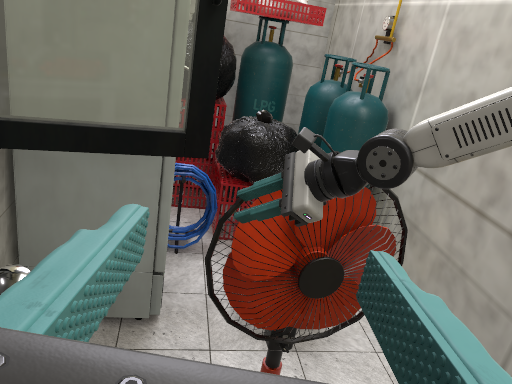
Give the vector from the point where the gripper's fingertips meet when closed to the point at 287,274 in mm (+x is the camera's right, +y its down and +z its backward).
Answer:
(71, 160, -762)

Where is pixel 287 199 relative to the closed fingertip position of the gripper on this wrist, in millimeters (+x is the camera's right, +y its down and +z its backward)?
(47, -16, -443)

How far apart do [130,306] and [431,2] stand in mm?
2226

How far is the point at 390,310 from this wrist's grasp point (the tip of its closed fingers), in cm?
6.1

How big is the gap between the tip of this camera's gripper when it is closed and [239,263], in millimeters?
704

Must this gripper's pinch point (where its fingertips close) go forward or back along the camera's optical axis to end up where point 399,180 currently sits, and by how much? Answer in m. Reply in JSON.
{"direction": "forward", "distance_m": 0.352}

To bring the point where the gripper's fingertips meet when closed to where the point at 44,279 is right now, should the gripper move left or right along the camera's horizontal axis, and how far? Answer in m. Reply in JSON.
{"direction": "left", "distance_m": 0.054}

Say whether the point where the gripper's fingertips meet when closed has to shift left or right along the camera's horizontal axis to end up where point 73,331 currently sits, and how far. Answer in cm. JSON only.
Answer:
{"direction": "left", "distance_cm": 4.6}

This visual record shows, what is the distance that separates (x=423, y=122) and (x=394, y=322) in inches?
16.63

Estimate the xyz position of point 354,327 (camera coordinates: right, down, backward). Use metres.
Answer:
(0.533, 0.733, -2.256)

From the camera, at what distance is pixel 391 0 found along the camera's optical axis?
271.8 cm

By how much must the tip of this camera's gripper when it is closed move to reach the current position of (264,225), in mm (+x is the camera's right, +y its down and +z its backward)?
(18, 43, -695)

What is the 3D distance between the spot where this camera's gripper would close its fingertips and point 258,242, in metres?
0.70

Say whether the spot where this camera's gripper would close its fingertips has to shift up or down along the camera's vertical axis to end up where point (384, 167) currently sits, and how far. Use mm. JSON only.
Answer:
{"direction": "up", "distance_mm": 59}

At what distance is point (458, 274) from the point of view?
1.88m

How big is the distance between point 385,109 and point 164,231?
151.3 centimetres

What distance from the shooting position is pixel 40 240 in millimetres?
1760

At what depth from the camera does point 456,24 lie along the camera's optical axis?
2049mm

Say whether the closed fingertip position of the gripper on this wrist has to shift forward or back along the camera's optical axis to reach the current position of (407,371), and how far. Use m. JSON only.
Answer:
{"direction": "back", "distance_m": 0.055}

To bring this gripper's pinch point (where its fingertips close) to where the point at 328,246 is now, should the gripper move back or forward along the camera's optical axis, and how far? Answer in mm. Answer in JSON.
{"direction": "forward", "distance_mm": 678}
